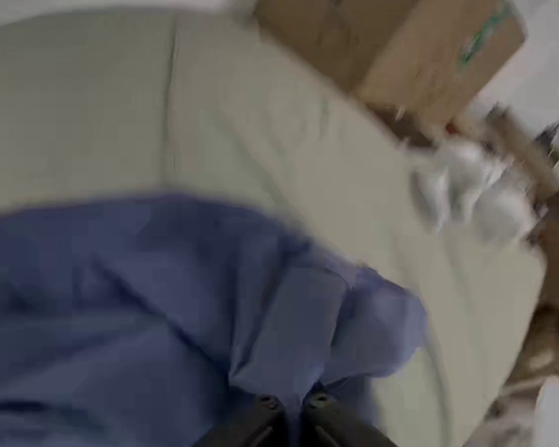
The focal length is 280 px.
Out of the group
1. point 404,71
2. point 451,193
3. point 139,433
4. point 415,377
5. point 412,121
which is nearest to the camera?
point 139,433

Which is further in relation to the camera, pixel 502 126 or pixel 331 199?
pixel 502 126

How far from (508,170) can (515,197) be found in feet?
0.23

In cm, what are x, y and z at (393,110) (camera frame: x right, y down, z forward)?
(28.4, -30.0, 65.4)

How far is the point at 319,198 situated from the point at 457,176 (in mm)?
411

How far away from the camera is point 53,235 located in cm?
16.5

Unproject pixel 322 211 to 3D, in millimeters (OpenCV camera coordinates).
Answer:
(45, -13, 291)

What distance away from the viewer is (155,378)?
13.8cm

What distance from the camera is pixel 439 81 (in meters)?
0.64

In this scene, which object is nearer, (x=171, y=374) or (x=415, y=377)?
(x=171, y=374)

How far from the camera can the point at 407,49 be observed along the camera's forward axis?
1.679ft

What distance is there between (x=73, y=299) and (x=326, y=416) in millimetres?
172

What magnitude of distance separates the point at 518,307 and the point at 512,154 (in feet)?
3.25

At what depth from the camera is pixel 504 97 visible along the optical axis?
1531mm

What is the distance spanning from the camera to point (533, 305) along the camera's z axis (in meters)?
0.40

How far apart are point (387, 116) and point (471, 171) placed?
0.23 metres

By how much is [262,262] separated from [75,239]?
13.8 centimetres

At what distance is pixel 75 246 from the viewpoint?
16.7cm

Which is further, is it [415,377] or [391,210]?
[391,210]

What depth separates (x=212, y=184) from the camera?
25.7cm

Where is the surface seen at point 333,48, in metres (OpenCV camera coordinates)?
(0.121, -0.420, 0.584)

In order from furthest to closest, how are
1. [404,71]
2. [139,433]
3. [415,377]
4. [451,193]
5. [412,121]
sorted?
[412,121], [404,71], [451,193], [415,377], [139,433]

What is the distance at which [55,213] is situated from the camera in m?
0.17
